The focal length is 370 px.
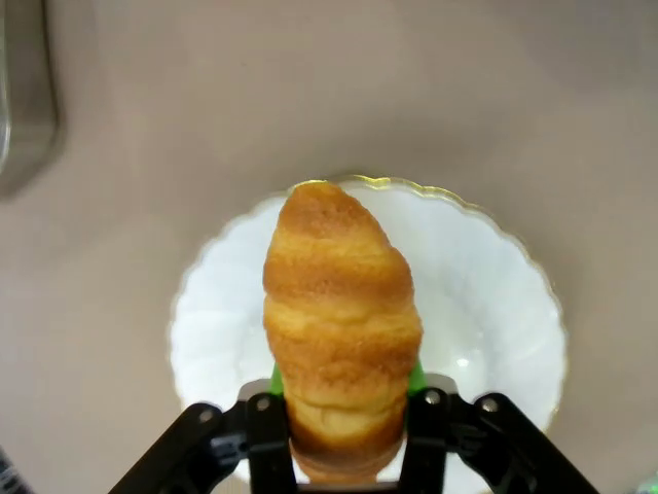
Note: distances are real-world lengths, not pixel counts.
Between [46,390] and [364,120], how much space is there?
0.36m

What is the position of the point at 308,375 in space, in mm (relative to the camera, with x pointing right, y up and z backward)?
(-6, -37, -111)

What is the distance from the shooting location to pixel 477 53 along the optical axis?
0.14 meters

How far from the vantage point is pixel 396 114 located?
0.15 meters

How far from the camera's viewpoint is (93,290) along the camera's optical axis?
0.698 ft

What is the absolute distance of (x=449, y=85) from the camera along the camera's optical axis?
5.76 inches

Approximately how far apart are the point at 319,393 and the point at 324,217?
5.6 cm

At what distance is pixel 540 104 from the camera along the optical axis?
0.14 meters

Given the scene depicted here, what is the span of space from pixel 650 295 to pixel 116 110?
1.046ft

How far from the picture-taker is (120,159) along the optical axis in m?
0.18

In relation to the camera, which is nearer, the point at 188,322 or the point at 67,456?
the point at 188,322

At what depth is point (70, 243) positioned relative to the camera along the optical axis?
206mm

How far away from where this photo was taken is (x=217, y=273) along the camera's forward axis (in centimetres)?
17.7

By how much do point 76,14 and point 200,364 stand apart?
9.26 inches

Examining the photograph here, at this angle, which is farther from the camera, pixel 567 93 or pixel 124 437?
pixel 124 437

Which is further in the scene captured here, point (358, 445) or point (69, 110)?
point (69, 110)

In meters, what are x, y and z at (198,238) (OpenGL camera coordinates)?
(-0.069, 0.009, -0.188)

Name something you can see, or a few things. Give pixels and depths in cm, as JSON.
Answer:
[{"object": "bread", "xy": [339, 310], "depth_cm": 11.2}]
